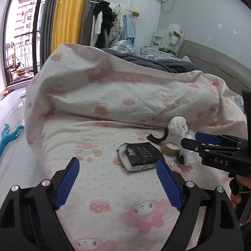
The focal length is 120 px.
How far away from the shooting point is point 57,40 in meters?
1.160

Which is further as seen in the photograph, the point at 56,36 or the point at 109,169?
the point at 56,36

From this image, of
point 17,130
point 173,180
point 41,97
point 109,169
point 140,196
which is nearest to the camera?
point 173,180

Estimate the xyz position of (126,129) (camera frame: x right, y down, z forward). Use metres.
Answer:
(0.003, 0.008, 0.274)

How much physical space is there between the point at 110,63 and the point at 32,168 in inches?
28.08

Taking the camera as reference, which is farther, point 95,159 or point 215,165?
point 95,159

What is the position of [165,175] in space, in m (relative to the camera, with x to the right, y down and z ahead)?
(0.034, 0.042, 0.090)

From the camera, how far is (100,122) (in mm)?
258

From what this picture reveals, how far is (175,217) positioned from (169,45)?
257.9cm

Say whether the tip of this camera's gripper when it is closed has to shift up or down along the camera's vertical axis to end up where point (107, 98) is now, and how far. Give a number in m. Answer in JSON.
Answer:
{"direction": "up", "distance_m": 0.098}

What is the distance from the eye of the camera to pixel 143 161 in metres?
0.177

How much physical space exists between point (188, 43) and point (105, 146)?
2.248m

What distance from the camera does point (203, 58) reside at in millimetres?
1330

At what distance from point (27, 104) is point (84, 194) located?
27.2 cm

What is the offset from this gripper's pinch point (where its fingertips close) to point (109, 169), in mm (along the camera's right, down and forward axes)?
(-15, 32, 50)

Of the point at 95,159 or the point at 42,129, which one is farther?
the point at 42,129

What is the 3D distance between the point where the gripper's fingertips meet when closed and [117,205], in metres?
0.069

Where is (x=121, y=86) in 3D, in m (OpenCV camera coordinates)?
(-0.009, -0.092, 0.275)

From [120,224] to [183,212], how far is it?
0.350ft

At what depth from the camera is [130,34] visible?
4.930 ft

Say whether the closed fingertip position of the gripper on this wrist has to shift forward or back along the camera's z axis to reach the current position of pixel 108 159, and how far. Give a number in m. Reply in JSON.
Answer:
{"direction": "forward", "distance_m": 0.064}

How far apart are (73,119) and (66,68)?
0.126 meters

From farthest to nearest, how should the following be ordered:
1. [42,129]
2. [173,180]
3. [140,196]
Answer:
[42,129] → [140,196] → [173,180]

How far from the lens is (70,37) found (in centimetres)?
125.7

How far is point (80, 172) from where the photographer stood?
16.8cm

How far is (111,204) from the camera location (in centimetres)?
13.2

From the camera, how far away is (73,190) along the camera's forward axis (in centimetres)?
14.3
